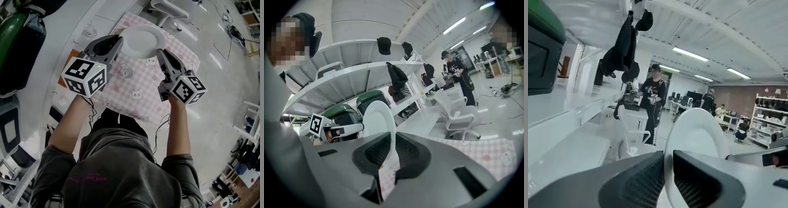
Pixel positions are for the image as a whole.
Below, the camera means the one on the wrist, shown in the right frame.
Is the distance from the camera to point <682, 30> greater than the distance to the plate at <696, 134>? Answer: Yes.
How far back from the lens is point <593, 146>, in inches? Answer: 30.4 inches.
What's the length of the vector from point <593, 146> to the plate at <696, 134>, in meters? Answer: 0.865 meters.
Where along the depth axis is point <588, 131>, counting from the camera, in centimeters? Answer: 99.4 centimeters.
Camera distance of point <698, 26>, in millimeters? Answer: 2311 millimeters.
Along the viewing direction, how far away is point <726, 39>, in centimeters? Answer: 242.5 centimeters.
